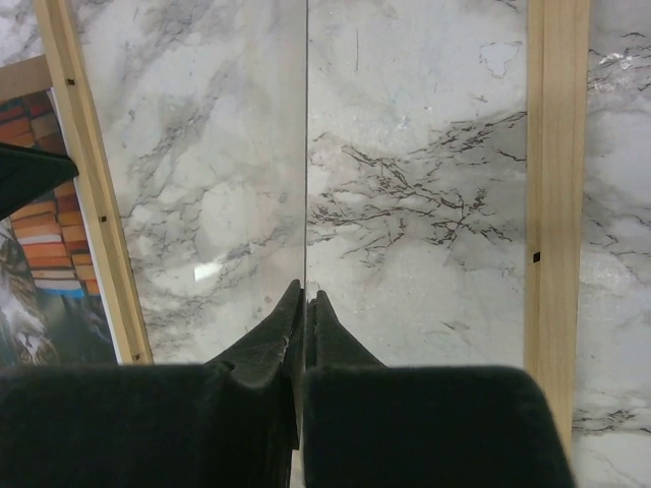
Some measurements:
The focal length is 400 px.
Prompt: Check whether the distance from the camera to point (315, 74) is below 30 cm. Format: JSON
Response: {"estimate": true}

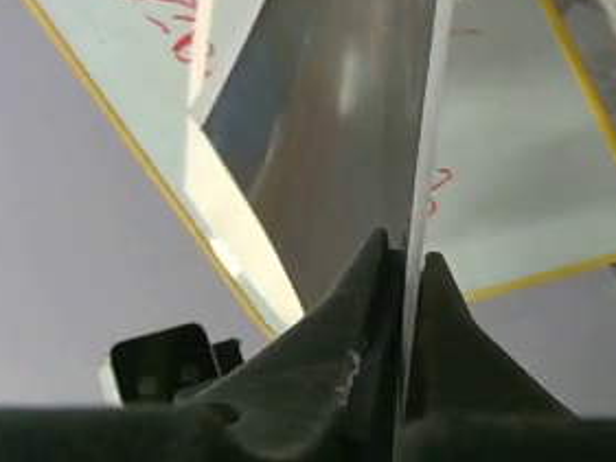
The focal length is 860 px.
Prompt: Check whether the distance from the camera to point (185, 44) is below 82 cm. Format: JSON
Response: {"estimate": true}

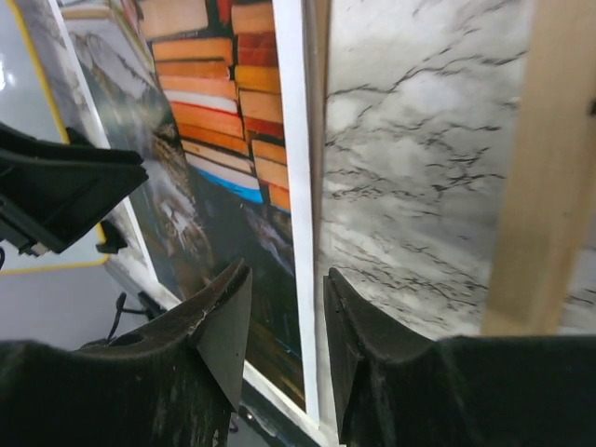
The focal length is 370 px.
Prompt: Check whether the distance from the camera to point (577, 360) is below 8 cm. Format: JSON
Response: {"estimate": true}

